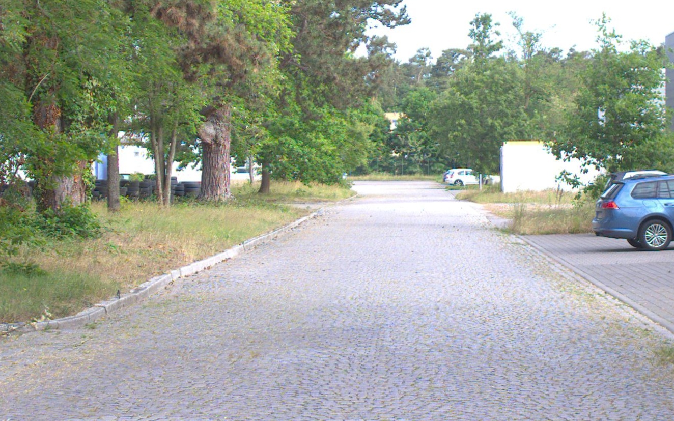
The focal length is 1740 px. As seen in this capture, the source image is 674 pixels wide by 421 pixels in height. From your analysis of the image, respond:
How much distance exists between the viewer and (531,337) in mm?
16613

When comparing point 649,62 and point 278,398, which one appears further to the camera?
point 649,62

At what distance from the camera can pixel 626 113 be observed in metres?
44.9

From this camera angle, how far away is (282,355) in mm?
14606

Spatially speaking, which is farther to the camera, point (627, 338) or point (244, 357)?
point (627, 338)

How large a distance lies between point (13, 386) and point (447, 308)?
7.37 meters

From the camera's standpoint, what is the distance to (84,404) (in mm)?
11713

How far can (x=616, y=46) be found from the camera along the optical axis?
1776 inches

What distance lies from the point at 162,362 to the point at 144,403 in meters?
2.75

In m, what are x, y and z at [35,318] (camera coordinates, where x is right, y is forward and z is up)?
(-3.04, 17.56, -1.08)

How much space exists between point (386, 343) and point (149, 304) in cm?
644

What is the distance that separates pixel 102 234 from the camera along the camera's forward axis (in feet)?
93.8

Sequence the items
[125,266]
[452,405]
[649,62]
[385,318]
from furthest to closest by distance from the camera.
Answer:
[649,62]
[125,266]
[385,318]
[452,405]

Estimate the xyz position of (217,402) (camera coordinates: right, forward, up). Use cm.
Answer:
(-80, 1164, -127)

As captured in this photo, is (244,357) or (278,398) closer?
(278,398)

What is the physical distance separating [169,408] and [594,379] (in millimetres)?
3509

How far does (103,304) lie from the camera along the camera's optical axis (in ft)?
64.0

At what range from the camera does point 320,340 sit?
15959 millimetres

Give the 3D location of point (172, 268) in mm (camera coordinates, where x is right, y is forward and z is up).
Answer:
(-2414, 25613, -839)

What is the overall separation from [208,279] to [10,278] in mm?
6424

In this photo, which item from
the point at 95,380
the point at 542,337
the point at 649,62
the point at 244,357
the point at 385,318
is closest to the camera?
the point at 95,380

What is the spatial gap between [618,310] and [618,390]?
26.5 ft

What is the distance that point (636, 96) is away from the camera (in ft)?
149
